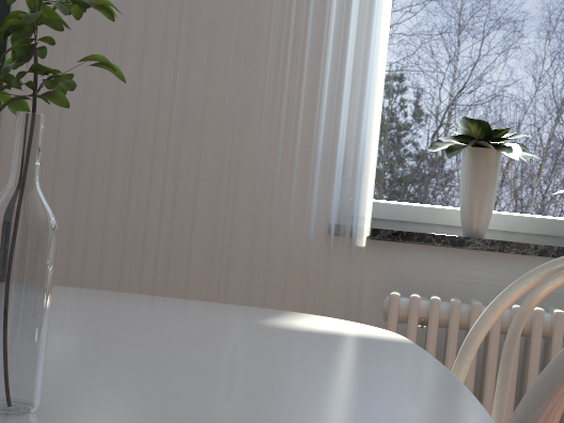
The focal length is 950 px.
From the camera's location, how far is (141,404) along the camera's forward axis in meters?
0.65

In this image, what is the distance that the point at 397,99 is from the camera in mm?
2774

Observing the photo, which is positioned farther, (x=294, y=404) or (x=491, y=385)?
(x=491, y=385)

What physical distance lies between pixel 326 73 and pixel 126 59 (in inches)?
21.0

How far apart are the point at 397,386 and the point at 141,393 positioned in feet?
0.85

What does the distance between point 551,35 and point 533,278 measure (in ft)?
5.33

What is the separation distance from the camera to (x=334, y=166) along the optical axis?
2481mm

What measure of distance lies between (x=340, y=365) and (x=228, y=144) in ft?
5.24

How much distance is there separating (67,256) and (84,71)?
50cm

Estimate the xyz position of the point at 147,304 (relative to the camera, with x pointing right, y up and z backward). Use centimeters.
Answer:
(-20, -14, -141)

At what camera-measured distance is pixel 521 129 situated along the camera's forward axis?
2.72 meters

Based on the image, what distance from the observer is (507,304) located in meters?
1.31

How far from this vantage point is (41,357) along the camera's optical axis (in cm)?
59

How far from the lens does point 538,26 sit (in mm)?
2724

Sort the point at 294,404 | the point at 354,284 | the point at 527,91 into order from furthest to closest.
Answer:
the point at 527,91, the point at 354,284, the point at 294,404

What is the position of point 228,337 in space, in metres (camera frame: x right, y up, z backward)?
(-0.06, -0.15, -1.10)

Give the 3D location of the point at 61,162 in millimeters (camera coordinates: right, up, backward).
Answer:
(-588, 129, -2557)

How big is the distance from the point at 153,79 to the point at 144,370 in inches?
72.0

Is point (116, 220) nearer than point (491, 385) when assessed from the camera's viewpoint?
No

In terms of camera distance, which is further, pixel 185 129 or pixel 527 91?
pixel 527 91

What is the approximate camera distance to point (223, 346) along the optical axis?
3.30 feet

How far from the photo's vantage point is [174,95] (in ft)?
8.33

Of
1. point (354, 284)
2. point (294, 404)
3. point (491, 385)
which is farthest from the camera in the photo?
point (354, 284)
